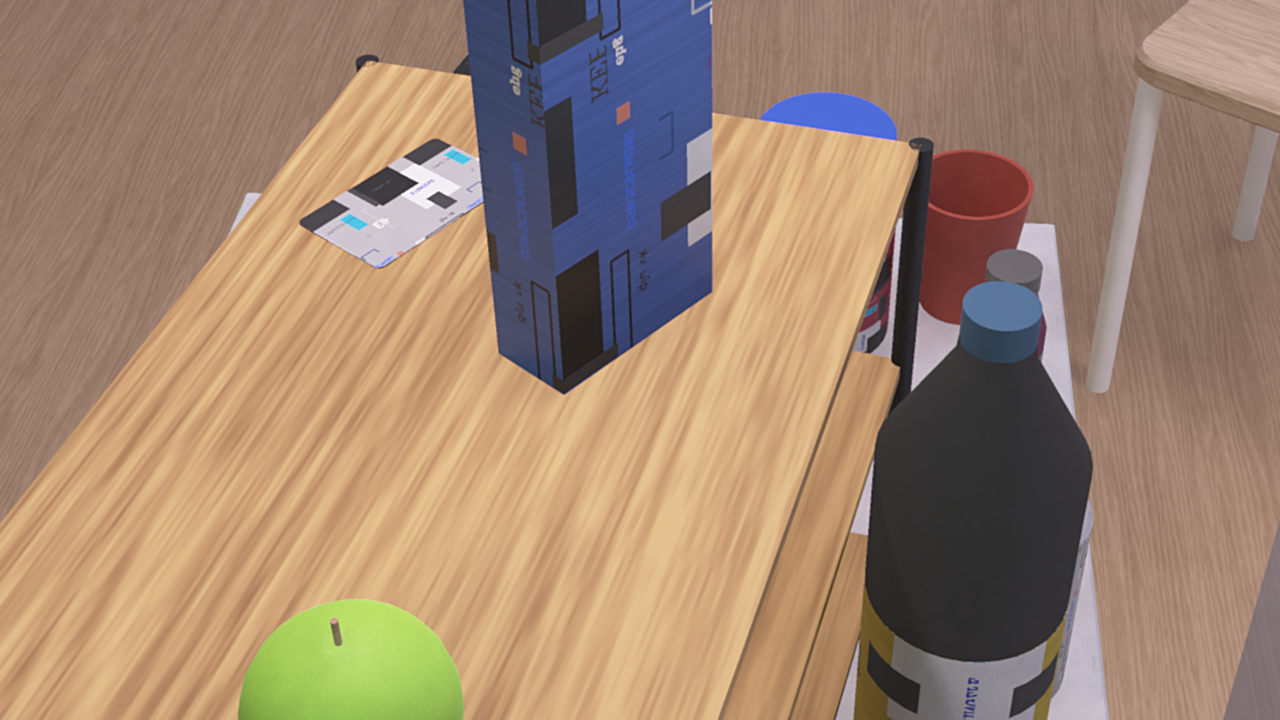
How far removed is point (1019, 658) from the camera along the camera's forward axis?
777 millimetres

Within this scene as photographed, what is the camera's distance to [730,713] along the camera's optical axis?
0.78 metres

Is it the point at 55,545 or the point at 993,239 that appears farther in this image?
the point at 993,239

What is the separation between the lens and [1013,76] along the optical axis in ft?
9.01

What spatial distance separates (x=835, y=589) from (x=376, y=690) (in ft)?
1.61

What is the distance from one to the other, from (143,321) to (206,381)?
66.35 inches

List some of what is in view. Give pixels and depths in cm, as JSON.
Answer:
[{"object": "card", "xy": [401, 204], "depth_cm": 83.2}, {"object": "cup", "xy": [967, 236], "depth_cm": 112.3}]

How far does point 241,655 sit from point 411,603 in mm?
61

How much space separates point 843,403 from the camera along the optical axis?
0.92 meters

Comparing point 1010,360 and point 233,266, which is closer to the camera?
point 1010,360

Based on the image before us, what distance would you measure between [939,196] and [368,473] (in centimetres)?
57.8

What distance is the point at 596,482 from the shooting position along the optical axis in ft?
2.28

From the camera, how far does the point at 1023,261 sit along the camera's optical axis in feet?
3.31

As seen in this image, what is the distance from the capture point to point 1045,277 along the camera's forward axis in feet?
3.98

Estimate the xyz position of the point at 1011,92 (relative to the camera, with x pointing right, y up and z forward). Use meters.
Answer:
(0.543, 0.391, 2.714)

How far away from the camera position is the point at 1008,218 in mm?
1117

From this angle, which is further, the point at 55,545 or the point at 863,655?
the point at 863,655

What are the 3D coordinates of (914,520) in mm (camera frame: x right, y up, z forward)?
(109, -64, 737)
